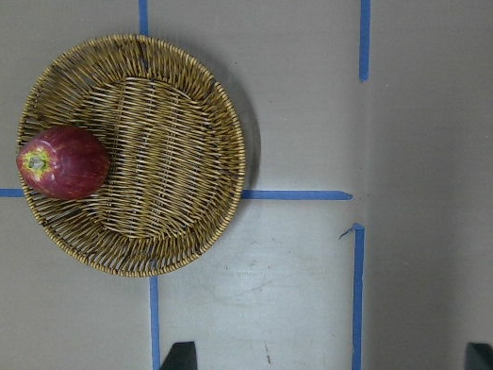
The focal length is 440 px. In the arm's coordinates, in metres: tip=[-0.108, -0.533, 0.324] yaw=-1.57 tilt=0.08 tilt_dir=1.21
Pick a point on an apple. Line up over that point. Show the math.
Apple: at (61, 163)
Where the gripper would land: (330, 193)
Gap right in the image ~ -0.258 m
Gap up in the image ~ 0.039 m
Image right, in the arm's axes = (cos(yaw), sin(yaw)) = (cos(-1.57), sin(-1.57)) = (0.001, -1.000)
Image up, in the arm's axes = (-sin(yaw), cos(yaw)) = (1.000, 0.001)
Move = gap right * image right + gap up * image up = -0.258 * (0.001, -1.000) + 0.039 * (1.000, 0.001) = (0.039, 0.258) m
Goal = tip + move = (-0.108, -0.533) + (0.039, 0.258) = (-0.069, -0.275) m
Distance to move = sqrt(0.039**2 + 0.258**2) = 0.261 m
Already lined up (within 0.02 m)? 0.261 >= 0.02, so no
